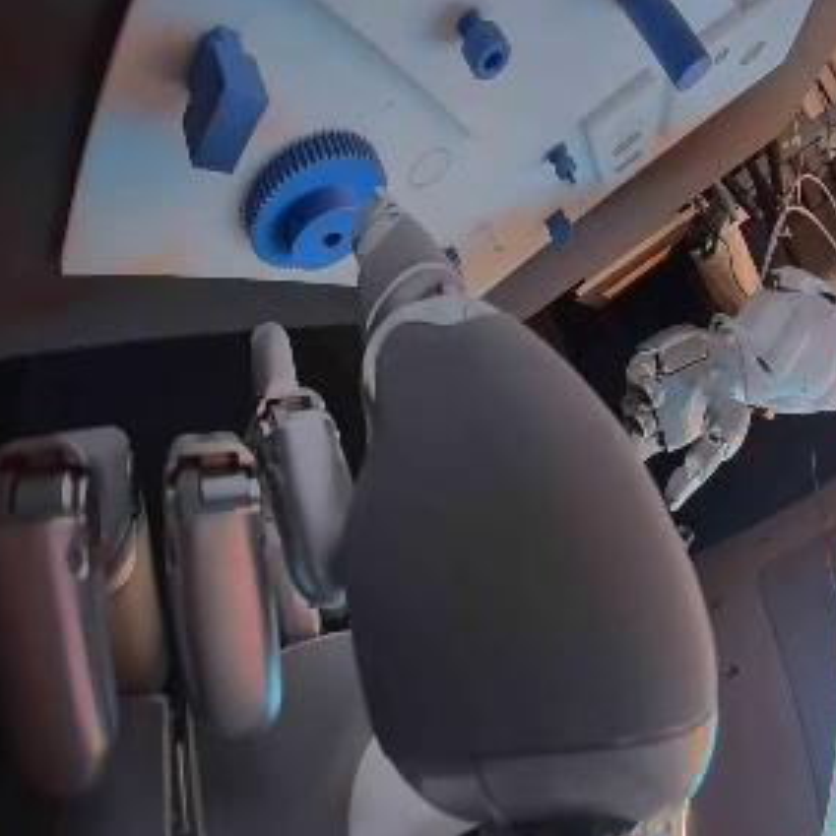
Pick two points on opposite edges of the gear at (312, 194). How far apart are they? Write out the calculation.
Actual span ≈ 5.3 cm
Edge pixels: (276, 264), (346, 131)
Apparent span = √((346 − 276)² + (264 − 131)²) = 150 px
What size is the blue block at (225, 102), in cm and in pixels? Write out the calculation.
Actual span ≈ 3.1 cm
Edge pixels: (222, 172), (230, 31)
Apparent span = √((230 − 222)² + (172 − 31)²) = 141 px
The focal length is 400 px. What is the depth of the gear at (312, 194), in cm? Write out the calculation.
Depth = focal length × actual span ÷ apparent span = 400 × 5.3 ÷ 150 = 14.1 cm
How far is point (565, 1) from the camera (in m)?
0.106
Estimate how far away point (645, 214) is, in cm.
46.8
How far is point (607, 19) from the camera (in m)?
0.120
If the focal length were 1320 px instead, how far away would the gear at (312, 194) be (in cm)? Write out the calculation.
Depth = focal length × actual span ÷ apparent span = 1320 × 5.3 ÷ 150 = 46.6 cm
